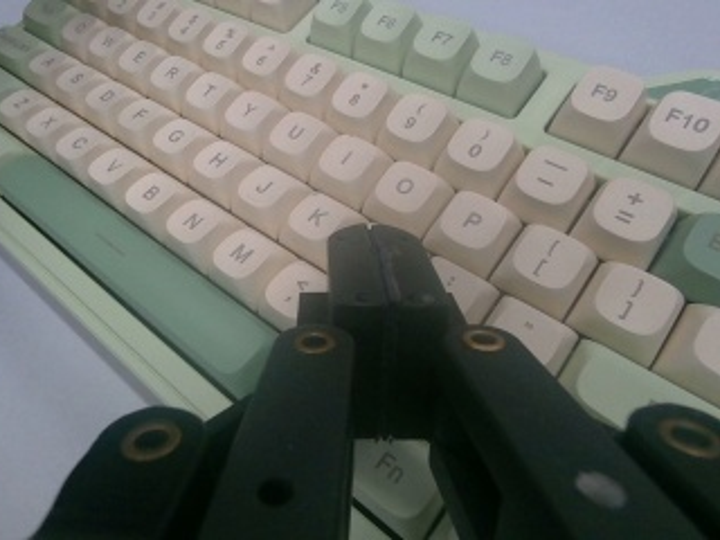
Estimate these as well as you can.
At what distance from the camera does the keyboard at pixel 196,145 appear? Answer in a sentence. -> That's 0.143 meters.
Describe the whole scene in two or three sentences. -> A cream and green keyboard sits at an angle on a pale, plain surface. A black gripper with brass-coloured rings at its joints reaches over it from the bottom of the view, with its jaws closed together.
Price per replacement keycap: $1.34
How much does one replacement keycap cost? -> $1.34 per keycap
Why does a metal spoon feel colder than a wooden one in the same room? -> Metal conducts heat away from your hand faster than wood does.
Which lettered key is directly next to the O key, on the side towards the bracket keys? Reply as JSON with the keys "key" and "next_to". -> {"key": "P", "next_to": "O"}
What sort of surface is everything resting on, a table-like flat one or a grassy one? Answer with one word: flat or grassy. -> Flat
